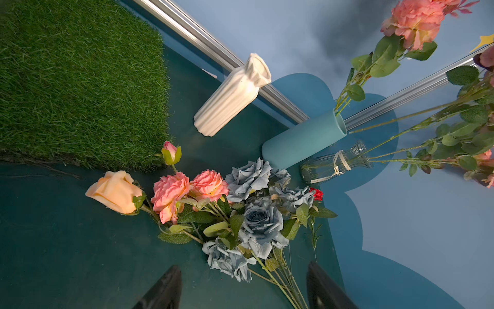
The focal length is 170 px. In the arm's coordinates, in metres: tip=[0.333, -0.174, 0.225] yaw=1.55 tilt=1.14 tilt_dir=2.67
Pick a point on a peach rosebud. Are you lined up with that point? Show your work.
Peach rosebud: pixel (114, 191)
Going straight down, the gripper lands at: (135, 264)
Error right in the picture ≈ -0.052 m
Error up in the picture ≈ 0.071 m
Picture right, in the arm's axes = (cos(yaw), sin(yaw)) = (cos(1.55), sin(1.55)) = (0.021, 1.000)
Picture up, in the arm's axes = (-sin(yaw), cos(yaw)) = (-1.000, 0.021)
Move = error right × picture right + error up × picture up = -0.052 × (0.021, 1.000) + 0.071 × (-1.000, 0.021) = (-0.072, -0.051) m
New position = tip + move = (0.333, -0.174) + (-0.072, -0.051) = (0.261, -0.225) m
Length of the move = √((-0.072)² + (-0.051)²) = 0.088 m
Lined up (within 0.02 m)? 0.088 ≥ 0.02, so no
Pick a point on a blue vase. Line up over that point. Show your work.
Blue vase: pixel (304, 139)
Going straight down, the gripper lands at: (135, 264)
Error right in the picture ≈ 0.273 m
Error up in the picture ≈ 0.252 m
Picture right, in the arm's axes = (cos(yaw), sin(yaw)) = (cos(1.55), sin(1.55)) = (0.021, 1.000)
Picture up, in the arm's axes = (-sin(yaw), cos(yaw)) = (-1.000, 0.021)
Move = error right × picture right + error up × picture up = 0.273 × (0.021, 1.000) + 0.252 × (-1.000, 0.021) = (-0.246, 0.278) m
New position = tip + move = (0.333, -0.174) + (-0.246, 0.278) = (0.087, 0.104) m
Length of the move = √((-0.246)² + 0.278²) = 0.371 m
Lined up to begin with (within 0.02 m)? 0.371 ≥ 0.02, so no
